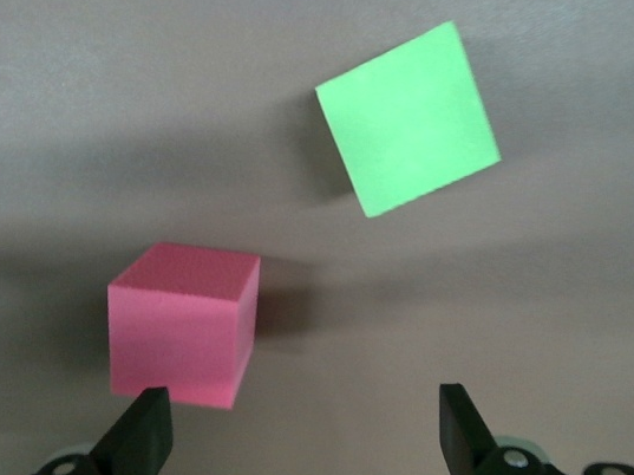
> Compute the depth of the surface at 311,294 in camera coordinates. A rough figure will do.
Around 27 centimetres.
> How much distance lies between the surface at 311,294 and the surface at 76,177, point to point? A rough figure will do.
Around 15 centimetres.
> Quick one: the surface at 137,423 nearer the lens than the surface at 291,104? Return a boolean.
True
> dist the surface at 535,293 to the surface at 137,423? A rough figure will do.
Around 22 centimetres.
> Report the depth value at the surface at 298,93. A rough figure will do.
Around 23 centimetres.
